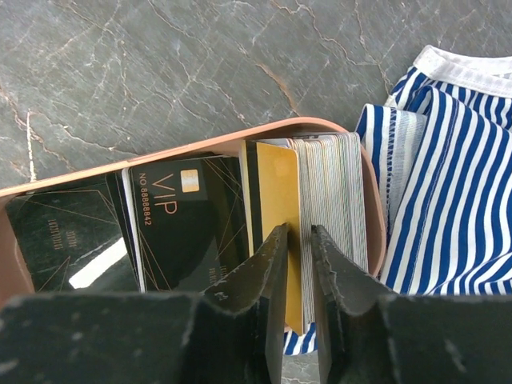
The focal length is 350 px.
Would shoving the black VIP card seen at (63, 216) rightward bring it closer to the middle of the picture?
Yes.
Would a rightward sideways sweep of the gripper, in the camera's view, be the direction that could clip the black VIP card seen at (63, 216)?
No.
